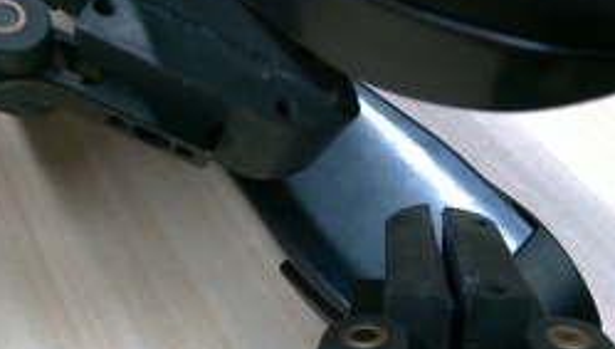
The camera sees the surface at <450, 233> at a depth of 0.088 m.
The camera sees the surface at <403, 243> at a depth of 0.085 m.
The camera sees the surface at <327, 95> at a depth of 0.085 m.
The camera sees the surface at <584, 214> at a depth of 0.130 m.
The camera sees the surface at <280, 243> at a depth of 0.128 m.
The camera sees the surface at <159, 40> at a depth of 0.080 m.
